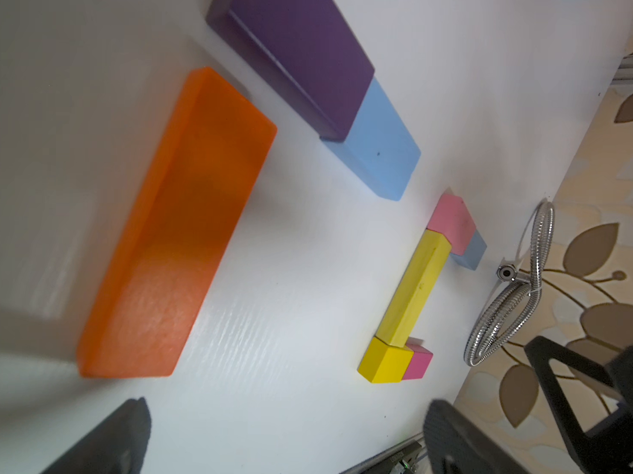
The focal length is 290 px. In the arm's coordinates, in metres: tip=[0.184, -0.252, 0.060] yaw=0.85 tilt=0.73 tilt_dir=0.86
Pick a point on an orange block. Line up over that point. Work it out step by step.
Orange block: at (218, 137)
Spot straight below the gripper: (218, 339)
Error right in the picture ~ 0.003 m
Error up in the picture ~ 0.078 m
Picture right, in the arm's axes = (cos(yaw), sin(yaw)) = (cos(0.85), sin(0.85)) = (0.660, 0.751)
Picture up, in the arm's axes = (-sin(yaw), cos(yaw)) = (-0.751, 0.660)
Move = error right * picture right + error up * picture up = 0.003 * (0.660, 0.751) + 0.078 * (-0.751, 0.660) = (-0.057, 0.054) m
Target = tip + move = (0.184, -0.252) + (-0.057, 0.054) = (0.127, -0.198) m
Length of the move = sqrt((-0.057)**2 + 0.054**2) = 0.079 m
Already lined up (within 0.02 m)? 0.079 >= 0.02, so no
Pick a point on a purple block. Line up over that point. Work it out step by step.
Purple block: at (292, 37)
Spot straight below the gripper: (218, 339)
Error right in the picture ~ 0.030 m
Error up in the picture ~ 0.104 m
Picture right, in the arm's axes = (cos(yaw), sin(yaw)) = (cos(0.85), sin(0.85)) = (0.660, 0.751)
Picture up, in the arm's axes = (-sin(yaw), cos(yaw)) = (-0.751, 0.660)
Move = error right * picture right + error up * picture up = 0.030 * (0.660, 0.751) + 0.104 * (-0.751, 0.660) = (-0.058, 0.091) m
Target = tip + move = (0.184, -0.252) + (-0.058, 0.091) = (0.126, -0.161) m
Length of the move = sqrt((-0.058)**2 + 0.091**2) = 0.108 m
Already lined up (within 0.02 m)? 0.108 >= 0.02, so no
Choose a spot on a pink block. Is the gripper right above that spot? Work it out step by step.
Pink block: at (417, 366)
Spot straight below the gripper: (218, 339)
Error right in the picture ~ 0.186 m
Error up in the picture ~ -0.130 m
Picture right, in the arm's axes = (cos(yaw), sin(yaw)) = (cos(0.85), sin(0.85)) = (0.660, 0.751)
Picture up, in the arm's axes = (-sin(yaw), cos(yaw)) = (-0.751, 0.660)
Move = error right * picture right + error up * picture up = 0.186 * (0.660, 0.751) + (-0.130) * (-0.751, 0.660) = (0.220, 0.054) m
Target = tip + move = (0.184, -0.252) + (0.220, 0.054) = (0.404, -0.198) m
Length of the move = sqrt(0.220**2 + 0.054**2) = 0.227 m
Lined up (within 0.02 m)? 0.227 >= 0.02, so no
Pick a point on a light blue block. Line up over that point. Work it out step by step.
Light blue block: at (469, 260)
Spot straight below the gripper: (218, 339)
Error right in the picture ~ 0.247 m
Error up in the picture ~ -0.041 m (measured in the arm's xy plane; from this camera angle, the point appears above the landing spot)
Picture right, in the arm's axes = (cos(yaw), sin(yaw)) = (cos(0.85), sin(0.85)) = (0.660, 0.751)
Picture up, in the arm's axes = (-sin(yaw), cos(yaw)) = (-0.751, 0.660)
Move = error right * picture right + error up * picture up = 0.247 * (0.660, 0.751) + (-0.041) * (-0.751, 0.660) = (0.194, 0.158) m
Target = tip + move = (0.184, -0.252) + (0.194, 0.158) = (0.378, -0.094) m
Length of the move = sqrt(0.194**2 + 0.158**2) = 0.250 m
Already lined up (within 0.02 m)? 0.250 >= 0.02, so no
